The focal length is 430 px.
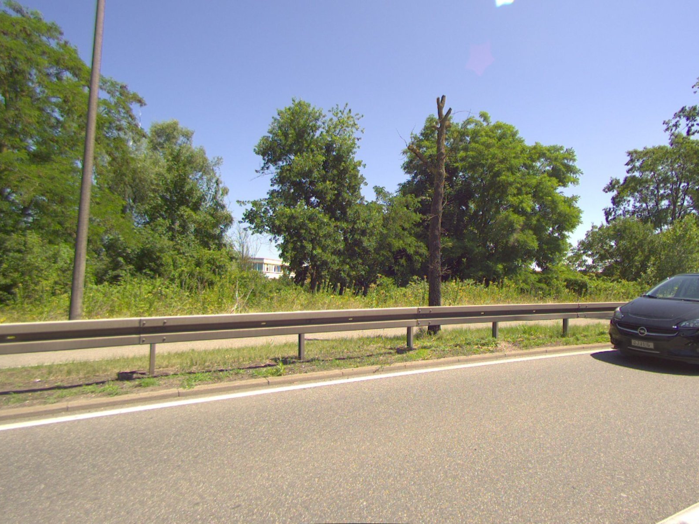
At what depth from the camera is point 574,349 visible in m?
7.45

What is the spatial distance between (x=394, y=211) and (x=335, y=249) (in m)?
4.44

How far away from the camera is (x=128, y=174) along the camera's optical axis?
78.1ft

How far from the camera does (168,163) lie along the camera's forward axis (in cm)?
2232

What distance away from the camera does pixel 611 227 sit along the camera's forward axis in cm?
3065

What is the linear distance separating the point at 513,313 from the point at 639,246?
28818mm

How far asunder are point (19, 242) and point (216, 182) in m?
16.2

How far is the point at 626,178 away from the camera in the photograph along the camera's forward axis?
38.3 m

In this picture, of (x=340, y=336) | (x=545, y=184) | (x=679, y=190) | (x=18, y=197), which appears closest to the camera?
(x=340, y=336)

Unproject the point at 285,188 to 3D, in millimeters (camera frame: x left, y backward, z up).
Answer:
(3642, -24766, 4028)

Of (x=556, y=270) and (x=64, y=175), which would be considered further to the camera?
(x=556, y=270)

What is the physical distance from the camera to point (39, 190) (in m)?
16.1

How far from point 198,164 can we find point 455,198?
16.2 metres

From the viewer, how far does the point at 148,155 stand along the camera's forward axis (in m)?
24.7

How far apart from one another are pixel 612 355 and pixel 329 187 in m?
15.9

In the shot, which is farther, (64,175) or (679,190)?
(679,190)

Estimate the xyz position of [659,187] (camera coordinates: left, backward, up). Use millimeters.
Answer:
(-26624, -36166, 6128)

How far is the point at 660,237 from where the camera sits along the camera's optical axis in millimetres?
23821

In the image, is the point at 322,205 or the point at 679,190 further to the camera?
the point at 679,190

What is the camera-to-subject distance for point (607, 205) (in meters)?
39.8

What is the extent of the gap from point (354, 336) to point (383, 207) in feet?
56.9

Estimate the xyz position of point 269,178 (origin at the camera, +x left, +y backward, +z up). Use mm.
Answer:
(4219, -22915, 4225)

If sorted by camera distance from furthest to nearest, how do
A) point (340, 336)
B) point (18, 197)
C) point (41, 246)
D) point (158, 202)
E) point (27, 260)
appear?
point (158, 202) > point (41, 246) > point (18, 197) > point (27, 260) > point (340, 336)
